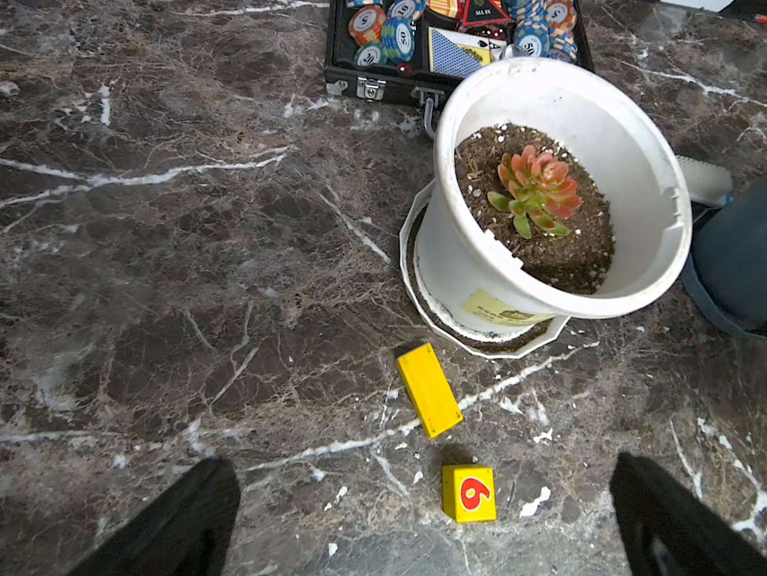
**Question:** How far to the left or right of where the gripper is pointing is the wide round white plastic pot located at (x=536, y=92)? (Unit: cm) Leave out the unit. Count right as positive.
**Answer:** 8.0

**Question:** To get the wide round white plastic pot straight ahead of the gripper, up or down in its camera view?
**Answer:** up

**Question:** Is the spiky orange-green succulent positioned less than 50 centimeters from the arm's fingertips? (Y/N)
**Answer:** Y.

